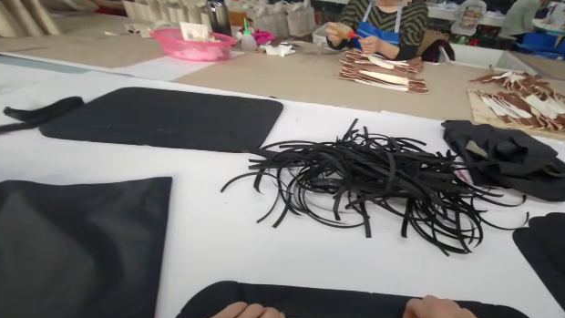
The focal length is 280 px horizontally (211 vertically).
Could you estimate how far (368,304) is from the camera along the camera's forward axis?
1.021ft

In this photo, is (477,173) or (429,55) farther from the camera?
(429,55)

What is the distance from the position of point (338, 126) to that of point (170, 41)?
80.2 centimetres

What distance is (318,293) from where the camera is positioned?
34.0 cm

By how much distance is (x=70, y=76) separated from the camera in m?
1.017

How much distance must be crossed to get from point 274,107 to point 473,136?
1.799 feet

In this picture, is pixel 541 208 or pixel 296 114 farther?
pixel 296 114

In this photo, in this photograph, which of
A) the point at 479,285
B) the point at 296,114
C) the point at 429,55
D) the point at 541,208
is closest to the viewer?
the point at 479,285

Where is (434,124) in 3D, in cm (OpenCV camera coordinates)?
(42.8, -13.6, 73.6)

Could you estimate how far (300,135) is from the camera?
69.6cm

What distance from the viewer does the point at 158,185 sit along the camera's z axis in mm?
556

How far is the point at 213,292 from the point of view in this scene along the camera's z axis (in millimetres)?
364

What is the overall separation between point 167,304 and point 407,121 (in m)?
0.722

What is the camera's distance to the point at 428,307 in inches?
9.95

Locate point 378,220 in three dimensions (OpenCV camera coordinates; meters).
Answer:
(0.157, 0.134, 0.437)

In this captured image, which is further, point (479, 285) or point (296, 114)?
point (296, 114)

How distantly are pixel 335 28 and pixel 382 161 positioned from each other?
101.9cm

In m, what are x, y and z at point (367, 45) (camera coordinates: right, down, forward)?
(0.349, -0.611, 1.150)

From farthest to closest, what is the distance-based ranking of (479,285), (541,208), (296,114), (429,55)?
(429,55) → (296,114) → (541,208) → (479,285)

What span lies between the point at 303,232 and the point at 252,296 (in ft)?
0.432

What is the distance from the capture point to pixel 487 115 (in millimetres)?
817

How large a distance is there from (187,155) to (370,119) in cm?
46.6

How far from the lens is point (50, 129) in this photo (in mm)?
728
